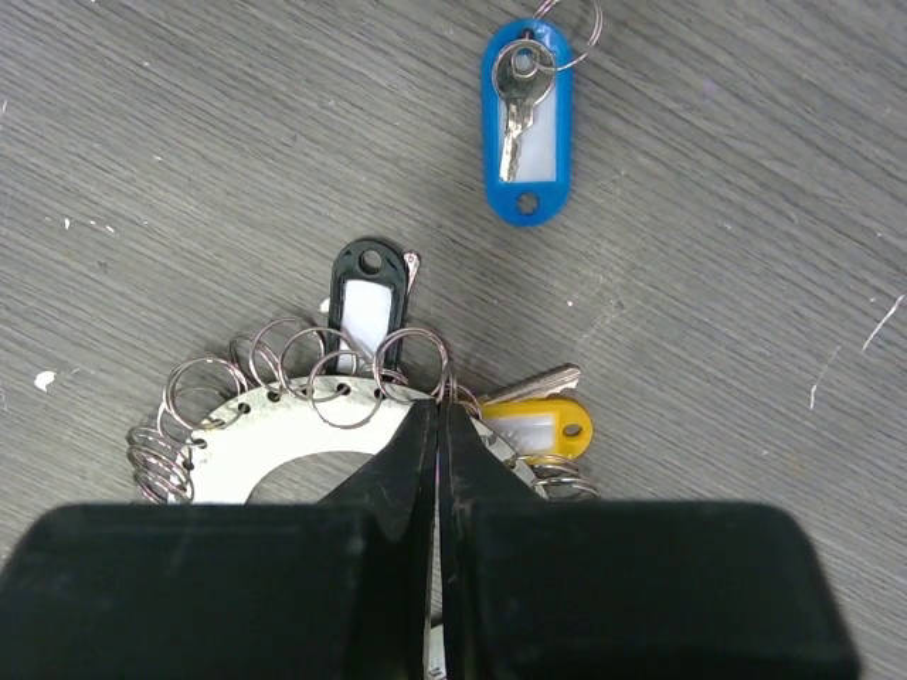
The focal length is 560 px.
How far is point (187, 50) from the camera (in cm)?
14.1
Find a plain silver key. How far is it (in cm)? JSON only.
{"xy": [561, 378], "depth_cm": 16.7}
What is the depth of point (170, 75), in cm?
14.3
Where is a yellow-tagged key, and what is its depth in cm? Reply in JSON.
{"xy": [536, 425], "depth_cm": 17.2}
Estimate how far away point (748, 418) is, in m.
0.17
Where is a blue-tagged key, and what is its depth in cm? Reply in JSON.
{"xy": [527, 64], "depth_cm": 13.3}
